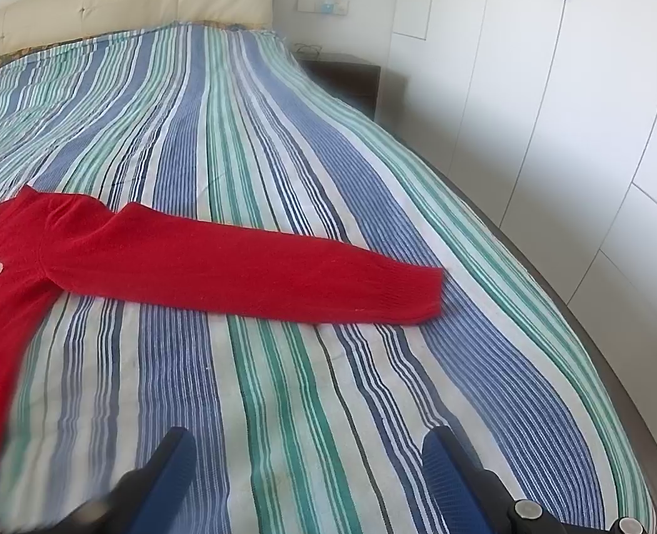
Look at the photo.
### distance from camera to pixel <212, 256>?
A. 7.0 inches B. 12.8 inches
B.

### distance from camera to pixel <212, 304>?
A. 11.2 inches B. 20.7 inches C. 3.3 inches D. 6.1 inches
A.

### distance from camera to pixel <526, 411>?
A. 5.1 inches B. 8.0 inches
B.

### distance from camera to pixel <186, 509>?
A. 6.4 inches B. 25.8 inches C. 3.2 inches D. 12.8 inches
A.

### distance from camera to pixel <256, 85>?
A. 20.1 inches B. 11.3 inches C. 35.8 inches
C.

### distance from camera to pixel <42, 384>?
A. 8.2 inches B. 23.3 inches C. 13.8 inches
A.

